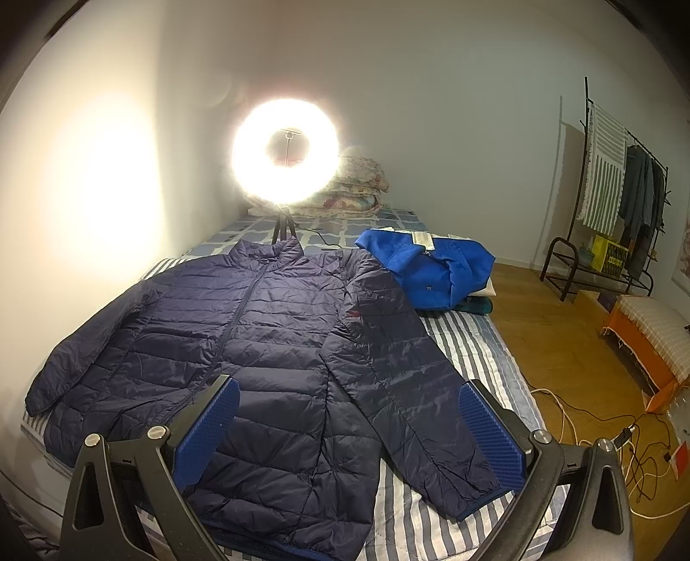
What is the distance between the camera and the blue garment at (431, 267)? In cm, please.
56.8
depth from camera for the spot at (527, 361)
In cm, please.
89.9
